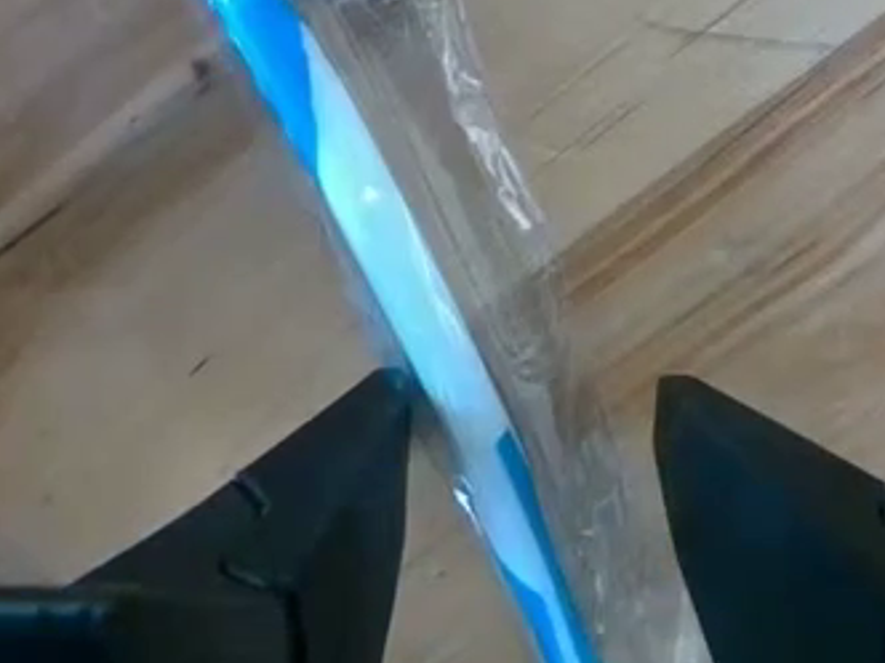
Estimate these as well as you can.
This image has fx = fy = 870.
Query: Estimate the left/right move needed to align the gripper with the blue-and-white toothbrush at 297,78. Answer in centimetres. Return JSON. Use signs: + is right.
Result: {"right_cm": -2.5}
